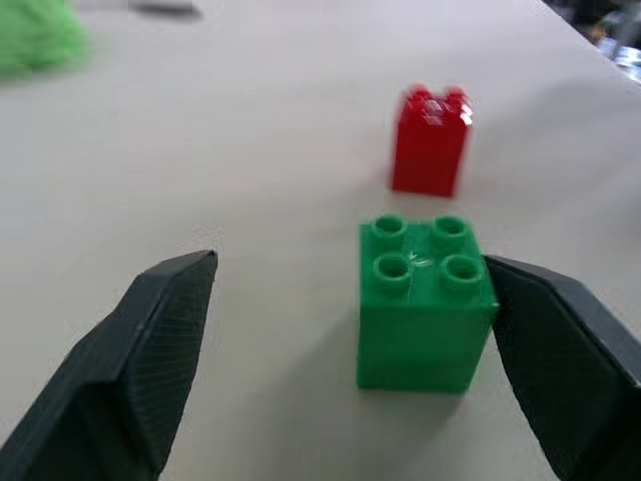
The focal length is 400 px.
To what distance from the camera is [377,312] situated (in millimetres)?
94

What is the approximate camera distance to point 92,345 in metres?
0.061

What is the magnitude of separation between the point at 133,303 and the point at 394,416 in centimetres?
7.6

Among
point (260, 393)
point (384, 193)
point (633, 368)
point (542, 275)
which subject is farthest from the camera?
point (384, 193)

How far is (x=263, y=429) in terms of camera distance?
0.104 metres

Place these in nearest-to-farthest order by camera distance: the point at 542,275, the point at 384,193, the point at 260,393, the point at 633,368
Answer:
1. the point at 633,368
2. the point at 542,275
3. the point at 260,393
4. the point at 384,193

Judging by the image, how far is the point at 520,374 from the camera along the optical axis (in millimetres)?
79

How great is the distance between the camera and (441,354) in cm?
10.2

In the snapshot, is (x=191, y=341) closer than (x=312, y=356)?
Yes

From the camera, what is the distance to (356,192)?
0.637ft

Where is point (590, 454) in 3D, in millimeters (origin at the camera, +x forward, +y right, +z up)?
(61, 43, -34)

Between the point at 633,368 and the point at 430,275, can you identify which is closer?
the point at 633,368

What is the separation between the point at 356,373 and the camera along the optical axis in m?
0.117

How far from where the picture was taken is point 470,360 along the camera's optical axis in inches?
4.04

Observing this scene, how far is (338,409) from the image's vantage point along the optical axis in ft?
0.358

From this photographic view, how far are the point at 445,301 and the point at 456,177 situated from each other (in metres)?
0.106

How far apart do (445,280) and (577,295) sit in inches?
1.09

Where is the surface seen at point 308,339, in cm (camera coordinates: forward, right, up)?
(12.7, -0.4, -3.1)

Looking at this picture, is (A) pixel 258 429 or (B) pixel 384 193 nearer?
(A) pixel 258 429

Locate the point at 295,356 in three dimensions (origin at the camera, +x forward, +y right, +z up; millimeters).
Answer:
(123, -8, -36)

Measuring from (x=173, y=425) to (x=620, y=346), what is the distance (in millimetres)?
76

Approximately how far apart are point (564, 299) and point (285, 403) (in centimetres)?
7.6
